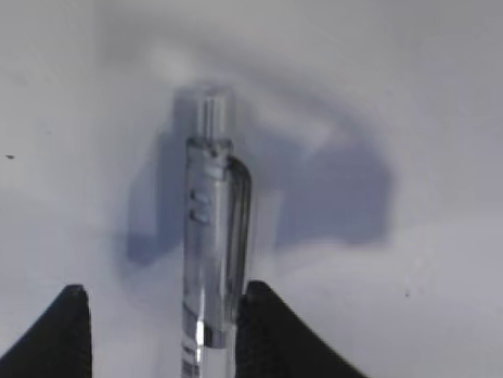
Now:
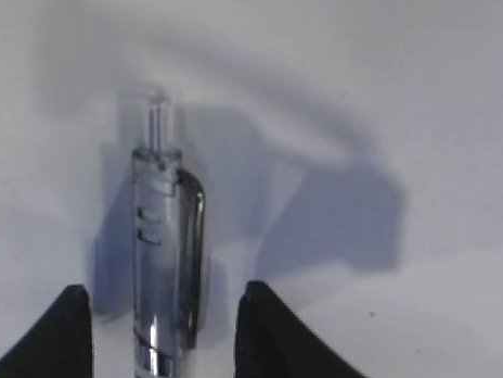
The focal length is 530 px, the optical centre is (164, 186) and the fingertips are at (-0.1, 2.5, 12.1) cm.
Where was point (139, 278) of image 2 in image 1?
[189, 255]
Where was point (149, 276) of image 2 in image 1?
[199, 253]
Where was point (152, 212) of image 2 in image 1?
[203, 194]
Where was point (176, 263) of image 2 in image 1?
[223, 241]
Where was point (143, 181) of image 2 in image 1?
[196, 167]
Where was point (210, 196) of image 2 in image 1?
[256, 180]
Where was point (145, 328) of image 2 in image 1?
[194, 301]
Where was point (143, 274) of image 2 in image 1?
[193, 251]
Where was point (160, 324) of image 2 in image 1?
[208, 297]
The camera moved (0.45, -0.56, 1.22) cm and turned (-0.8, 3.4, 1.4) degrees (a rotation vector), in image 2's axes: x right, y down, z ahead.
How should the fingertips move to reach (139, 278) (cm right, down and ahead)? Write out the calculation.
Match in image 1: (189, 255)
Lens distortion: small
Corrected for the turn = (189, 255) rotated by (0.8, -3.4, -1.4) degrees = (159, 247)
Parallax in y = 247 - 278 = -31 px
Pixels from centre = 247 - 186 = 61 px
Depth = (focal length * move down - pixels from centre * move ahead) / parallax = (530 * (-0.56) - 61 * 1.22) / (-31) = (-296.8 - 74.42) / (-31) = -371.22 / (-31) = 12.0 cm
Right of the camera = (x - centre x) * depth / focal length = (139 - 164) * 12.0 / 530 = -0.6 cm
Down from the camera = (y - centre y) * depth / focal length = (278 - 186) * 12.0 / 530 = 2.1 cm
Offset = (right, down, depth) - fingertips = (-0.6, 2.1, 12.0) - (-0.1, 2.5, 12.1) = (-0.5, -0.4, -0.1) cm
Between the fingers? yes
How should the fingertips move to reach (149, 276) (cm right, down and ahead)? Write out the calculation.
Match in image 1: (199, 253)
Lens distortion: small
Corrected for the turn = (199, 253) rotated by (0.8, -3.4, -1.4) degrees = (169, 245)
Parallax in y = 245 - 276 = -31 px
Pixels from centre = 245 - 186 = 59 px
Depth = (focal length * move down - pixels from centre * move ahead) / parallax = (530 * (-0.56) - 59 * 1.22) / (-31) = (-296.8 - 71.98) / (-31) = -368.78 / (-31) = 11.9 cm
Right of the camera = (x - centre x) * depth / focal length = (149 - 164) * 11.9 / 530 = -0.3 cm
Down from the camera = (y - centre y) * depth / focal length = (276 - 186) * 11.9 / 530 = 2.0 cm
Offset = (right, down, depth) - fingertips = (-0.3, 2.0, 11.9) - (-0.1, 2.5, 12.1) = (-0.2, -0.5, -0.2) cm
Between the fingers? yes
